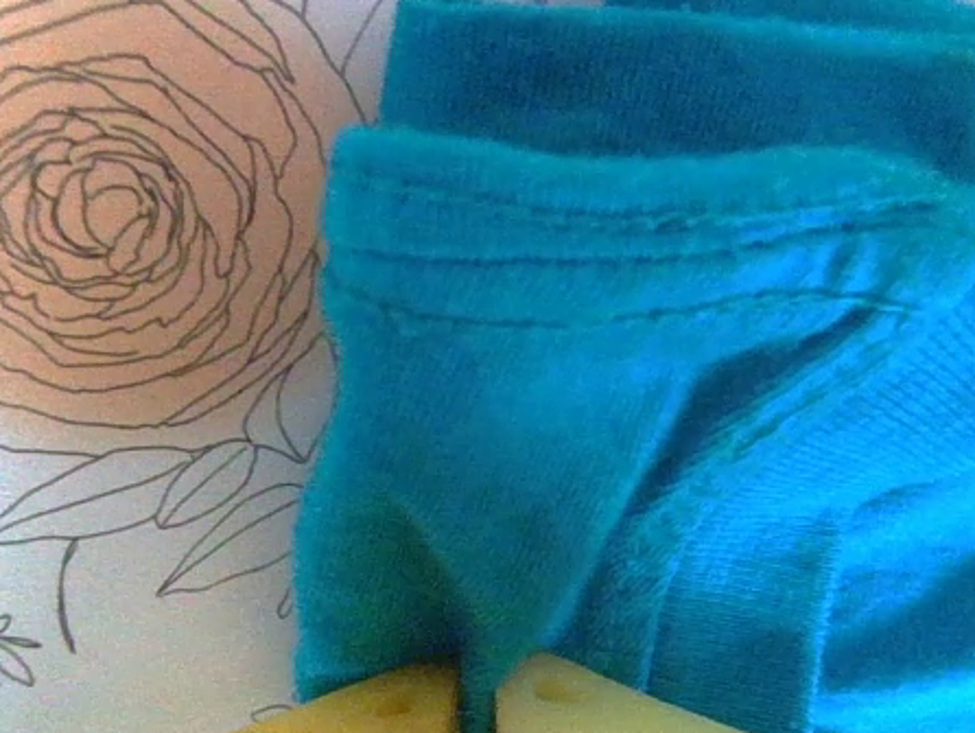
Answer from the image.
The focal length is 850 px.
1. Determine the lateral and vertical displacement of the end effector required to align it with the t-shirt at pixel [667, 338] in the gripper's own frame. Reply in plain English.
Move 0.7 inches to the right and 1.6 inches up.
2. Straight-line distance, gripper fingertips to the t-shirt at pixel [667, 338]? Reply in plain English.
Roughly 1.7 inches.
